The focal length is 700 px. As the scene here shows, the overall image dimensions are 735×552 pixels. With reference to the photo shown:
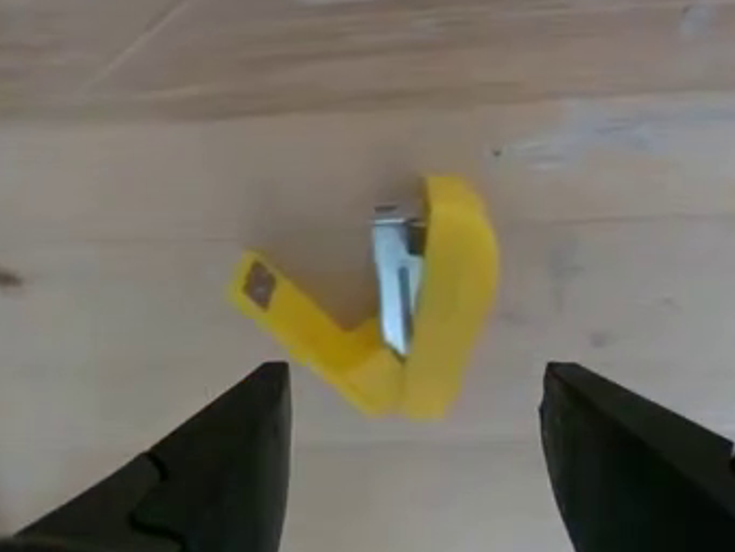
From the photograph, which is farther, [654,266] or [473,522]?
[473,522]

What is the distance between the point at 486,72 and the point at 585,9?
0.056ft

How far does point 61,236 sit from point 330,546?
0.088 metres

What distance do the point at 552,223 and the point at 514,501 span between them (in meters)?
0.062

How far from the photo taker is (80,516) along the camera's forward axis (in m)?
0.061

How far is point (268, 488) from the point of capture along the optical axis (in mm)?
87

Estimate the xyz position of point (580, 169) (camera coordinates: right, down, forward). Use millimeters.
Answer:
(35, -18, 116)

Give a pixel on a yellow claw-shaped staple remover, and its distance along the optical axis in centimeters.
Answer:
(404, 307), 11.4 centimeters

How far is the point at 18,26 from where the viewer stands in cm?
11.0

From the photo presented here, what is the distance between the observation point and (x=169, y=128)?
116 mm

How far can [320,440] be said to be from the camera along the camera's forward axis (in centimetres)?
14.3

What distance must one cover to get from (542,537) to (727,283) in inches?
2.63

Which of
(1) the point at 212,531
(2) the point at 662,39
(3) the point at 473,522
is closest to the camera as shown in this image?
(1) the point at 212,531

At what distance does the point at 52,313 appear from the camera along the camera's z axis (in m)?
0.133

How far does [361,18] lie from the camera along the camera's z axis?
0.352 ft

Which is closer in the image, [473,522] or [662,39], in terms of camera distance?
[662,39]

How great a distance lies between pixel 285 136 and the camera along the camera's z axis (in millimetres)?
116

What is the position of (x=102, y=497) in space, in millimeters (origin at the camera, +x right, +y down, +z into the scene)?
(-25, 21, 65)
